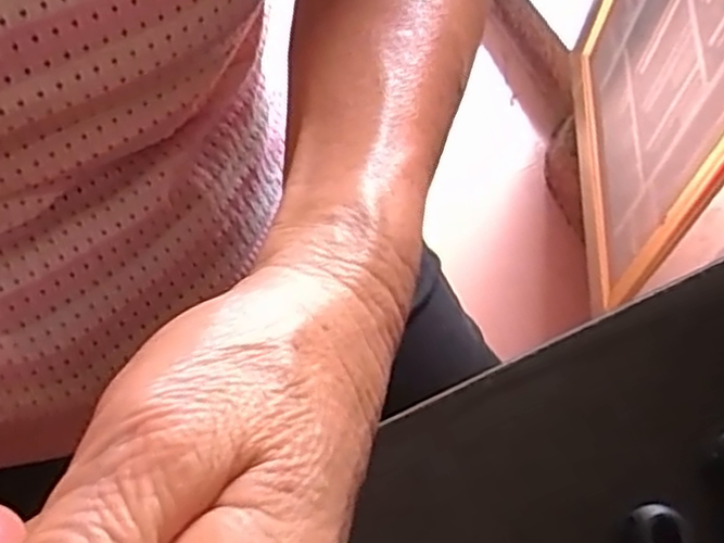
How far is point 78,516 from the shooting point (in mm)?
120

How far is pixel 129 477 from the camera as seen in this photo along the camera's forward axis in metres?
0.124

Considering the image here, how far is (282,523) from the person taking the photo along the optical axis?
0.127 m

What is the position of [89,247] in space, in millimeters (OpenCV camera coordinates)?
(-102, -9, 291)

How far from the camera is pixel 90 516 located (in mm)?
120

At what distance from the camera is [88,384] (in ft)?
1.032

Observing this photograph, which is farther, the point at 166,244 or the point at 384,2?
the point at 166,244

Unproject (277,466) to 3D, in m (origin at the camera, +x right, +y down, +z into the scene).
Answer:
(-0.014, 0.032, 0.132)

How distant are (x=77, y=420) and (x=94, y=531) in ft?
0.709

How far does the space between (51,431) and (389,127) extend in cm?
19.9

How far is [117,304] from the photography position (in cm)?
30.7

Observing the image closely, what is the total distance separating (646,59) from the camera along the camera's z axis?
0.821 m

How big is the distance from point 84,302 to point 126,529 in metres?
0.193

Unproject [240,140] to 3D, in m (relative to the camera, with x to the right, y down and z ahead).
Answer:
(-0.053, -0.057, 0.339)

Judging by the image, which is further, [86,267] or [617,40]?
[617,40]

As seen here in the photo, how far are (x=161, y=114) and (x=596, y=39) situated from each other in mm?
829

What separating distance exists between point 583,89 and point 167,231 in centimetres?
82.1

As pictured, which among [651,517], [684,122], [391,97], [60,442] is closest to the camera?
[651,517]

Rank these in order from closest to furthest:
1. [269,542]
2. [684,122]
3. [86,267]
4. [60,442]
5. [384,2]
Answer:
1. [269,542]
2. [384,2]
3. [86,267]
4. [60,442]
5. [684,122]

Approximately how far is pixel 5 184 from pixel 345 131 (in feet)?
0.393

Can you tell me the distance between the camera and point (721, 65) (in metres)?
0.640

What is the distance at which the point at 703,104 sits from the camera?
2.176 ft

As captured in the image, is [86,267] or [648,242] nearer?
[86,267]
